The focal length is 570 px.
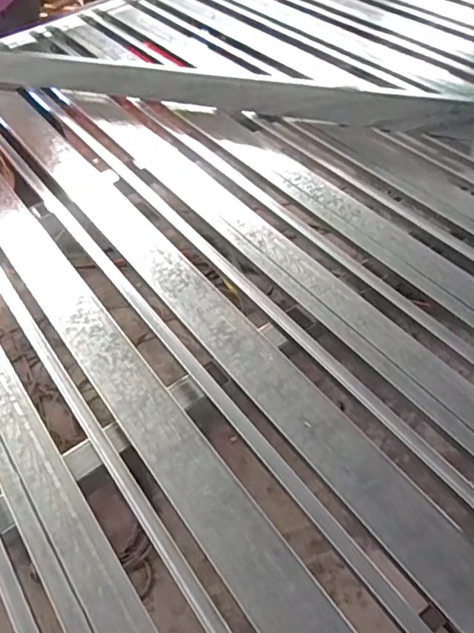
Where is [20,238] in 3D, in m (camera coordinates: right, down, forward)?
(-0.394, -0.142, 1.017)

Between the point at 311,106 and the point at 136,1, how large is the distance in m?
0.936

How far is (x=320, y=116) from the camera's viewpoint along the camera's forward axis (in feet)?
4.021

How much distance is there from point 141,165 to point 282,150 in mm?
303

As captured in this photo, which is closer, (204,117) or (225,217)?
(225,217)

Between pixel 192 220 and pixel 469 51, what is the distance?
99.8 cm

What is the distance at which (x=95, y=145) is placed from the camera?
3.995 feet

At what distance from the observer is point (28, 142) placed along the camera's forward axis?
1.234 metres

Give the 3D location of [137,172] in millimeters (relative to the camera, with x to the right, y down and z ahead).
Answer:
(-202, -293, 1137)

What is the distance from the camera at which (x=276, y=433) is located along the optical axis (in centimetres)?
72.5

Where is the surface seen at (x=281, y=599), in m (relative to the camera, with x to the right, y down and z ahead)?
(0.044, 0.288, 0.599)

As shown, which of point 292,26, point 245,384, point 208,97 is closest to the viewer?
point 245,384

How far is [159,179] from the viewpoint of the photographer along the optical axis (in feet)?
3.691

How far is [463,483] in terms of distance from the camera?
671 millimetres

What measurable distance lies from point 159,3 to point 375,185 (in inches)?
45.81

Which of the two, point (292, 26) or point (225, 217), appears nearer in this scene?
point (225, 217)

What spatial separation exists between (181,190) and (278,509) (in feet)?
2.138

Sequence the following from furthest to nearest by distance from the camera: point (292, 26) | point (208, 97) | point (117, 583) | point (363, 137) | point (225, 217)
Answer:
point (292, 26) → point (208, 97) → point (363, 137) → point (225, 217) → point (117, 583)

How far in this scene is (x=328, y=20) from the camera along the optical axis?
5.341 ft

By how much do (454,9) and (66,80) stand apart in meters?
1.296

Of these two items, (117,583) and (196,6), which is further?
(196,6)

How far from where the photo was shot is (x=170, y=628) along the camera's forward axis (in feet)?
2.454

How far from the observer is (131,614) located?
0.599m
